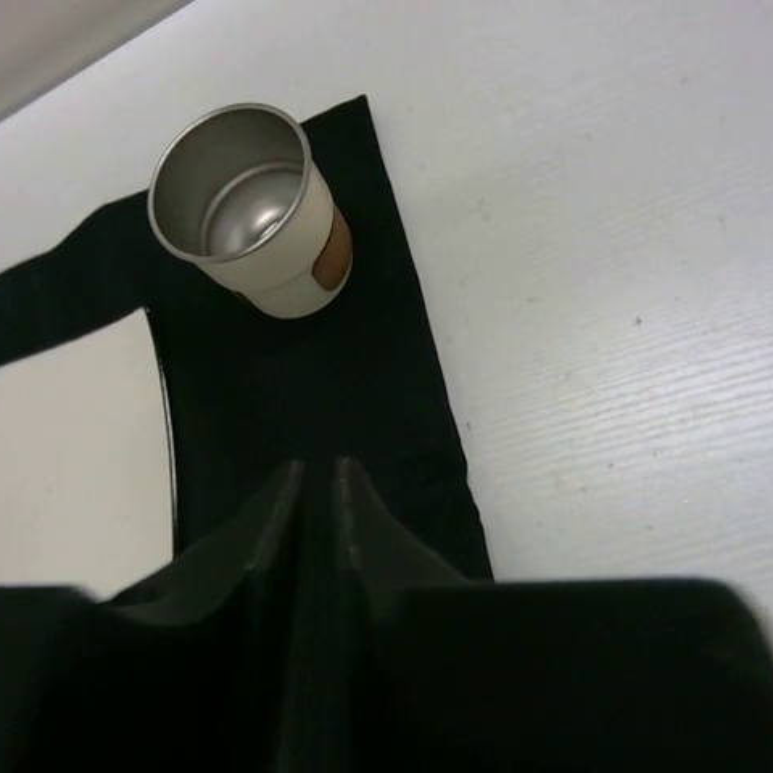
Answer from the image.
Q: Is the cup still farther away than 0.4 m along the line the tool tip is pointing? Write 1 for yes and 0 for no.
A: 0
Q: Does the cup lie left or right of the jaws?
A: From what I can see, left.
